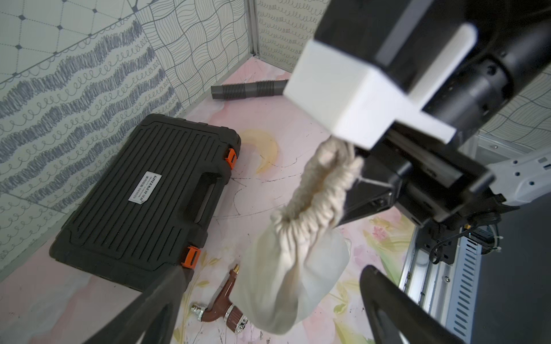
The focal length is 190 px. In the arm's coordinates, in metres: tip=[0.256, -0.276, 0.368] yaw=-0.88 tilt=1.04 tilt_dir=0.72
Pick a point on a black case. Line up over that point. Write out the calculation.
Black case: pixel (134, 208)
Spot straight below the gripper: (282, 293)
Error right in the picture ≈ -0.306 m
Error up in the picture ≈ 0.143 m
Picture right, in the arm's axes = (cos(yaw), sin(yaw)) = (cos(-0.88), sin(-0.88)) = (0.637, -0.771)
Picture up, in the arm's axes = (-sin(yaw), cos(yaw)) = (0.771, 0.637)
Move = error right · picture right + error up · picture up = -0.306 · (0.637, -0.771) + 0.143 · (0.771, 0.637) = (-0.085, 0.327) m
Target = tip + move = (0.256, -0.276) + (-0.085, 0.327) = (0.171, 0.051) m
Length of the move = √((-0.085)² + 0.327²) = 0.338 m
Lined up before the move (within 0.02 m)? 0.338 ≥ 0.02, so no
